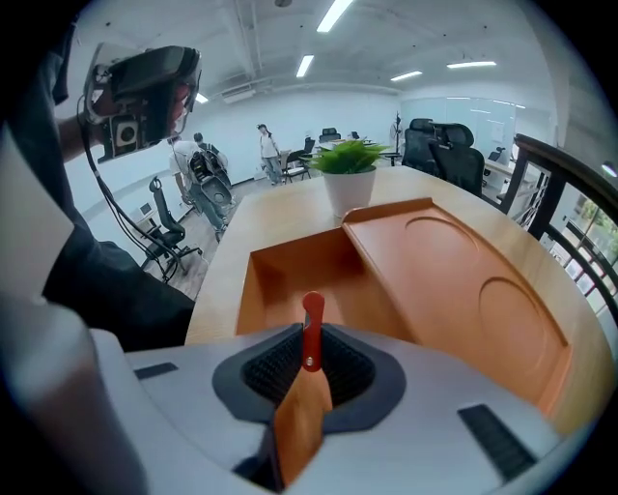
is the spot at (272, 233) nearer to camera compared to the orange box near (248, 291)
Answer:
no
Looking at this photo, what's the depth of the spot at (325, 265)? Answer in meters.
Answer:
0.211 meters
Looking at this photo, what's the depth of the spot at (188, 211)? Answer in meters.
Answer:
3.318 meters
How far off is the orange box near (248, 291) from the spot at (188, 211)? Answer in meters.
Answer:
4.754 meters
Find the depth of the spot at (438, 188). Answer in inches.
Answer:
15.5 inches
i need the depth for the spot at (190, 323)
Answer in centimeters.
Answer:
17.1 centimeters
